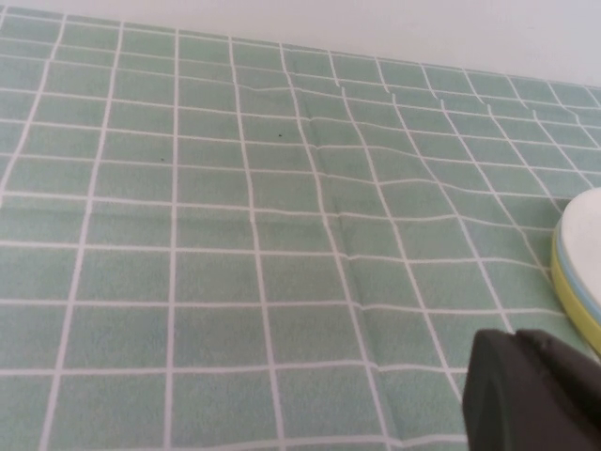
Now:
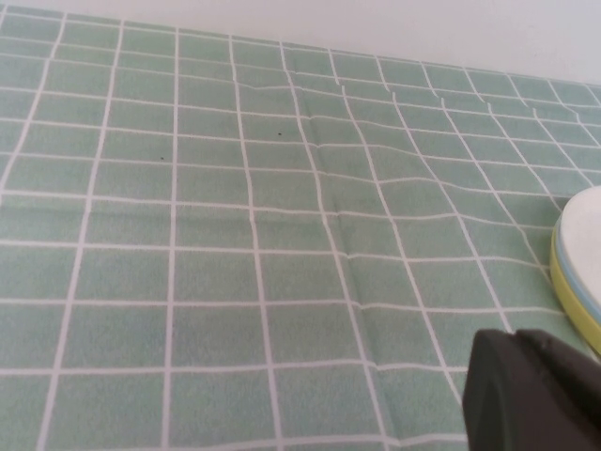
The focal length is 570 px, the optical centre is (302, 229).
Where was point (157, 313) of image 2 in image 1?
[158, 314]
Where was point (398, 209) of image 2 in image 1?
[399, 211]
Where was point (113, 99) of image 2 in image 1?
[113, 100]
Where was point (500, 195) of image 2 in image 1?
[501, 197]
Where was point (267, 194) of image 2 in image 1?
[267, 195]
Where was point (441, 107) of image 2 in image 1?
[441, 109]
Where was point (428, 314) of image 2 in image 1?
[430, 315]
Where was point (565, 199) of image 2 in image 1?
[566, 201]
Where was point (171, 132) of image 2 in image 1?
[171, 134]
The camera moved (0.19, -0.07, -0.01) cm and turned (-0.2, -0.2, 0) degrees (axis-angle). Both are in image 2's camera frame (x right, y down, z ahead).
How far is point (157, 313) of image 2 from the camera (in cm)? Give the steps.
Same point in image 1: (158, 314)
Lens distortion: small
Without the rotation = (158, 314) rotated by (0.2, 0.2, 0) degrees = (160, 312)
Parallax in x = 160 − 157 = 3 px, too small to triangulate
Depth by eye ≈ 28.6 cm
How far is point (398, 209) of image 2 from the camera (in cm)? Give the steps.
Same point in image 1: (399, 211)
Lens distortion: small
Without the rotation = (399, 211) rotated by (0.2, 0.2, 0) degrees = (401, 209)
Parallax in x = 401 − 398 = 3 px, too small to triangulate
Depth by eye ≈ 38.7 cm
